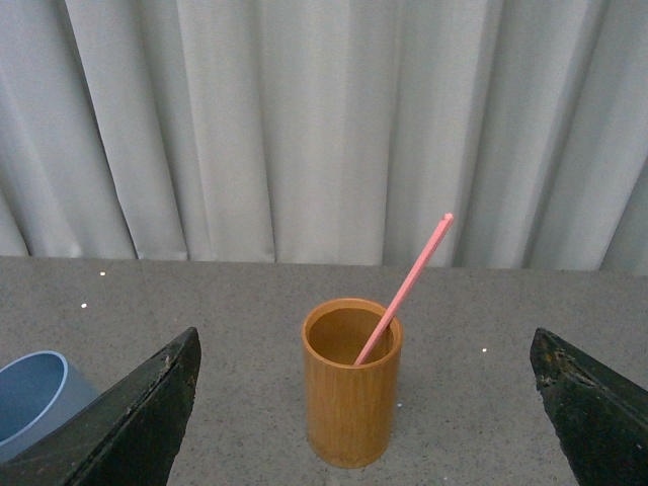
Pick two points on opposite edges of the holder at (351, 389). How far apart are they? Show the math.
Physical span ≈ 7.2 cm
Edges: (306, 383), (396, 383)
Span in the image = 396 − 306 = 90 px
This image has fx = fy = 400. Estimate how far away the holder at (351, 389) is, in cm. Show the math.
Distance = focal length × physical span ÷ span in the image = 400 × 7.2 ÷ 90 = 32.0 cm
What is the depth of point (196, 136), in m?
0.524
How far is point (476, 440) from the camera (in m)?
0.378
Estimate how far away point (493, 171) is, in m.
0.599
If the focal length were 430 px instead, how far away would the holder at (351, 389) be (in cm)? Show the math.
Distance = focal length × physical span ÷ span in the image = 430 × 7.2 ÷ 90 = 34.4 cm
